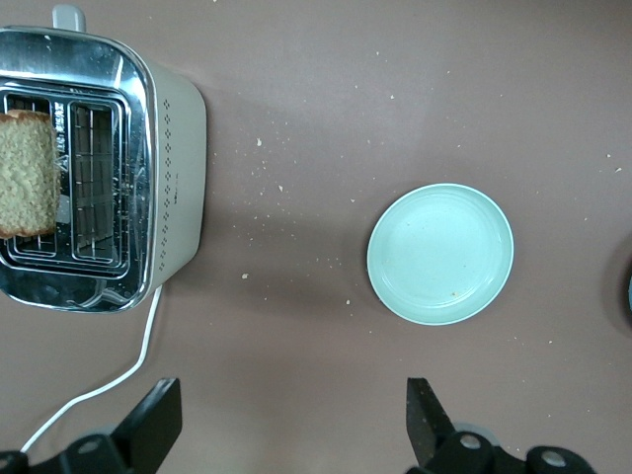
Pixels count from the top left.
- Relative to the gripper in the camera image, which side does the toaster at pixel <169, 159> leave unoccupied, right or left?
- Right.
- To drag the pale green plate at pixel <441, 253> away from the centre of the photo, which way should it be pulled, left or right?
- Right.
- Reading the camera's view from left to right, is the gripper reached before the toaster at pixel <169, 159>?
- No.
- Which direction, right or left, would you tug the pale green plate at pixel <441, 253> to get it nearer the middle of the image?
- Left.
